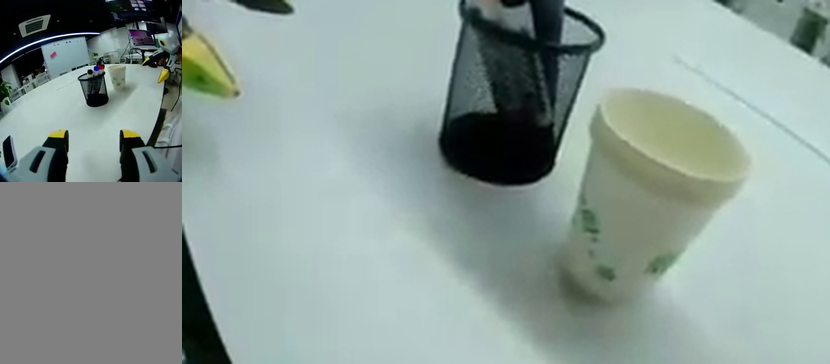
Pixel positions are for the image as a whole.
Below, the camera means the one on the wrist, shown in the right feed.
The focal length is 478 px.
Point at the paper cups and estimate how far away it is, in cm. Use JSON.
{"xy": [643, 200], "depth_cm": 19.3}
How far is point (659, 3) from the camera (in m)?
0.88
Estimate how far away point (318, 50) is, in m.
0.37
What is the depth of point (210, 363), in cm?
20.3
